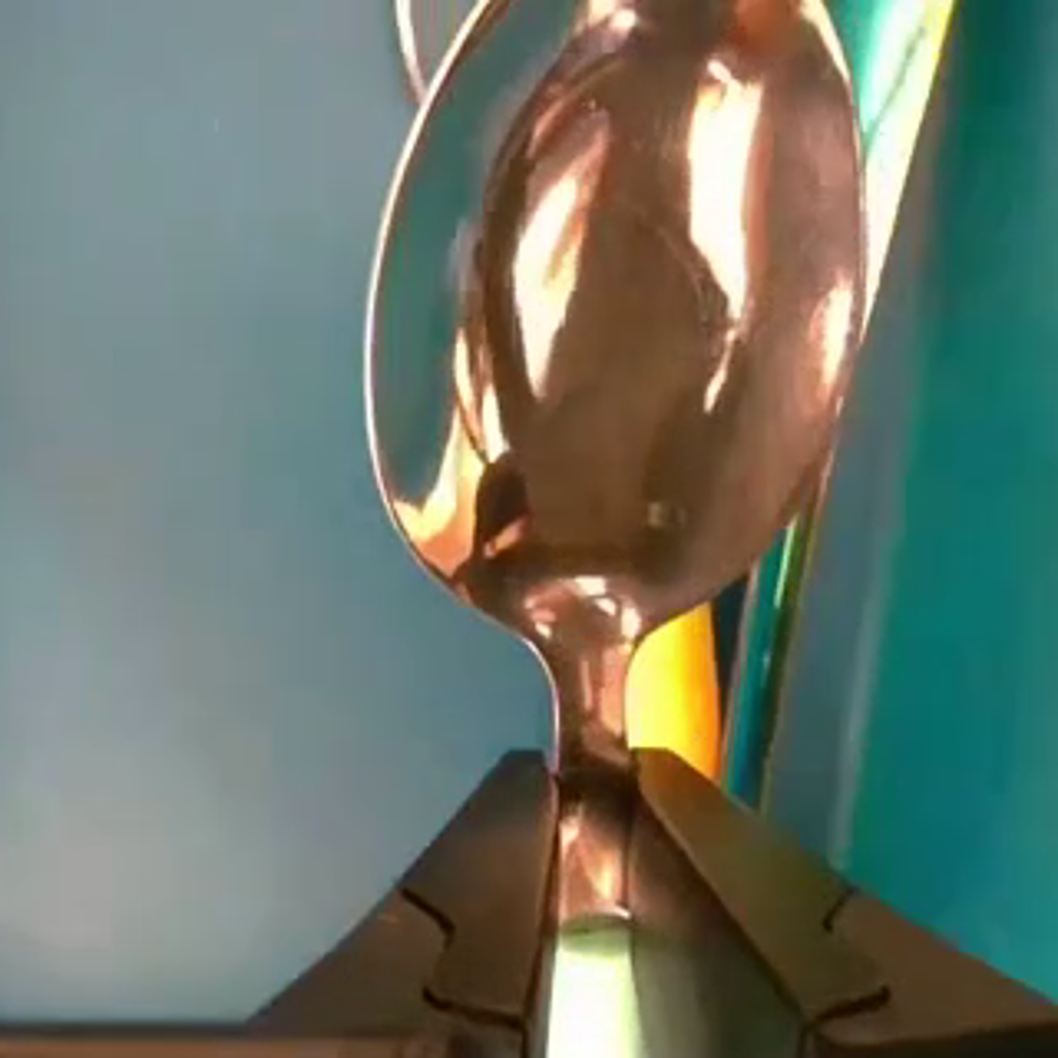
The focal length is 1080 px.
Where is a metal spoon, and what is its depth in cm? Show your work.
Pixel: (619, 269)
Edge pixels: (375, 461), (824, 461)
Span in pixels = 824 − 375 = 449 px
Actual span ≈ 4.1 cm
Depth = focal length × actual span / span in pixels = 1080 × 4.1 / 449 = 9.9 cm
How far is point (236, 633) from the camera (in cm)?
13.8
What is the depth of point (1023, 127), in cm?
11.9
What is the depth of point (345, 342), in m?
0.13
